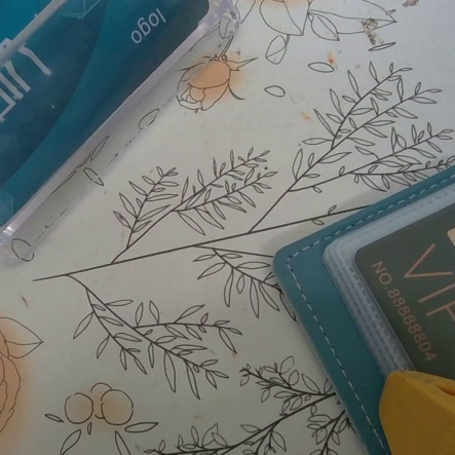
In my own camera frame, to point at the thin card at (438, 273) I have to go up.
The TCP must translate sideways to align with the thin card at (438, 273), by six centimetres right.
